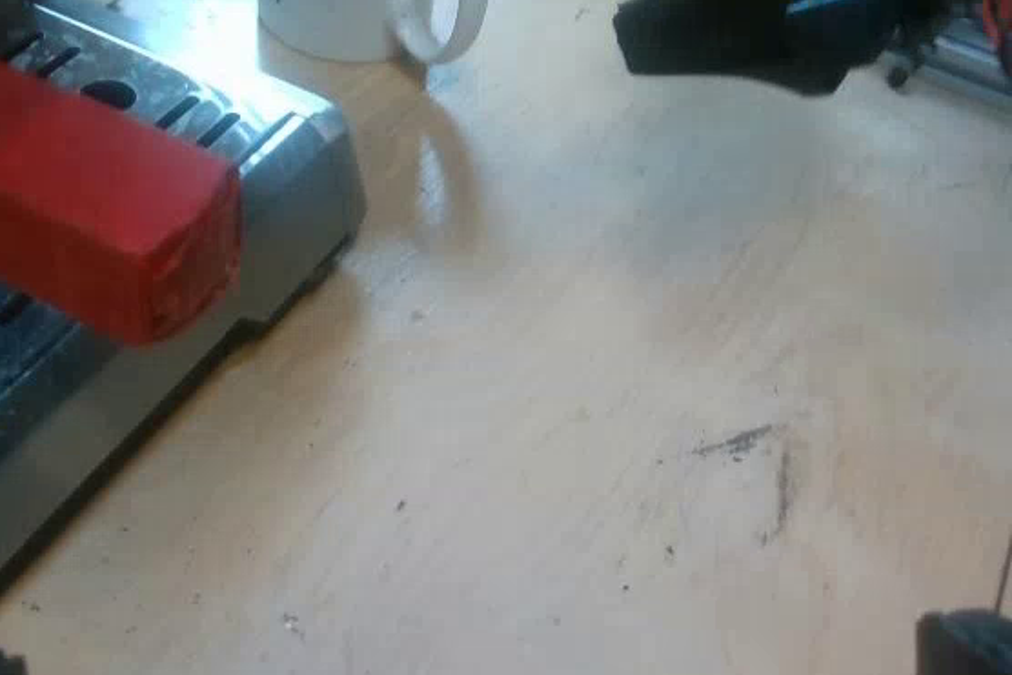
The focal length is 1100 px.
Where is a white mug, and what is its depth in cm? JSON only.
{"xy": [330, 24], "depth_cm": 47.6}
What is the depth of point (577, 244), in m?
0.430
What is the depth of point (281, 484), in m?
0.340
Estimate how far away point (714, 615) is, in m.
0.330
